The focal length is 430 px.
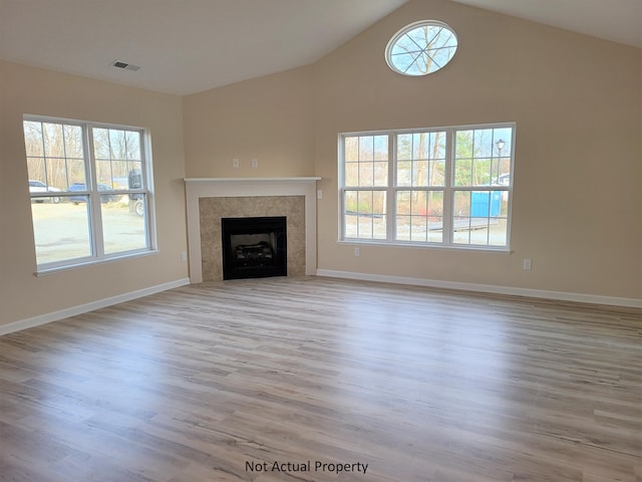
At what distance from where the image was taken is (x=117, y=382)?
9.75 feet

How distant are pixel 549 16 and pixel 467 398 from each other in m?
3.81

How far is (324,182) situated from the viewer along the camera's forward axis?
19.7ft

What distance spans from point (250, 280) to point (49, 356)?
9.23ft

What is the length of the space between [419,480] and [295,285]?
3.79 metres

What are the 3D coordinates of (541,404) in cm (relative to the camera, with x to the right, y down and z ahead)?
(134, 99, 264)

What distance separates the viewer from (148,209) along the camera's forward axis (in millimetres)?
5398

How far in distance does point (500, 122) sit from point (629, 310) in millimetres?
2404

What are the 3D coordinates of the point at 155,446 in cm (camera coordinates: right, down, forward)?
(-85, 106, 225)

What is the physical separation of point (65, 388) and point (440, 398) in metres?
2.47

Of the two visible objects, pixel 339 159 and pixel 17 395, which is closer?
pixel 17 395

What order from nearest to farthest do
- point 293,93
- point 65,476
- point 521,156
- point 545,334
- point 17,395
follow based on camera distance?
point 65,476
point 17,395
point 545,334
point 521,156
point 293,93

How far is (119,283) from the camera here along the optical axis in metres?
4.98

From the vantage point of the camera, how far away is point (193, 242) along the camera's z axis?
584 cm

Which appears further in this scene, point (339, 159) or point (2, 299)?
point (339, 159)

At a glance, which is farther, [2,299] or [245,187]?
[245,187]

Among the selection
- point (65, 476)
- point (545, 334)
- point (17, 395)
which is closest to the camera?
point (65, 476)

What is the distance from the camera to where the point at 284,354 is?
11.2ft

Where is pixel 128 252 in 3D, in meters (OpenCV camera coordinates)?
(-2.30, 0.14, 5.20)

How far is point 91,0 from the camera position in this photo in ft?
10.6

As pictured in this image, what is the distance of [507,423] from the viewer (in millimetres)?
2438

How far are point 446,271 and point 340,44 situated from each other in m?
3.19

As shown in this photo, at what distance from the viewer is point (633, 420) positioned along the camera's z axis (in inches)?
96.7
